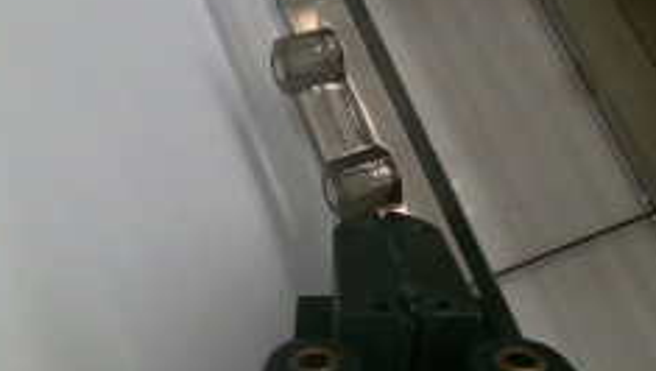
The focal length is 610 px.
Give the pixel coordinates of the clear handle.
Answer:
[333,121]

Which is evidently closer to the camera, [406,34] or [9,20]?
[9,20]

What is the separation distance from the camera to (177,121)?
0.380ft

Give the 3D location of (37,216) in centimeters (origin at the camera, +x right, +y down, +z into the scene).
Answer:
(-4.9, 0.5, 10.2)

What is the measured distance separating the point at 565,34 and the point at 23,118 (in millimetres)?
124

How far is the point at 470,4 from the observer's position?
14.8 centimetres

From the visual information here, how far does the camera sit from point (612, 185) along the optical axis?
0.138 meters

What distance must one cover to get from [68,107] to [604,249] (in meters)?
0.113

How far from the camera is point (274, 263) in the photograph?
0.110m

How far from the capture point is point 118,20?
0.397 ft

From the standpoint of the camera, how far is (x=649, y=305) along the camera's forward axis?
128 mm

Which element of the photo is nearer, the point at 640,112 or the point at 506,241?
the point at 506,241

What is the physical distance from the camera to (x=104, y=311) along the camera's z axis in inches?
3.90

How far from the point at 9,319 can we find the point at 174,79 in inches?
2.07

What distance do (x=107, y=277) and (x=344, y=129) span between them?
0.047 meters

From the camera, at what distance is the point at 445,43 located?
0.464 feet

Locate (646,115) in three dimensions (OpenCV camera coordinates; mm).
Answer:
(76, -17, 145)
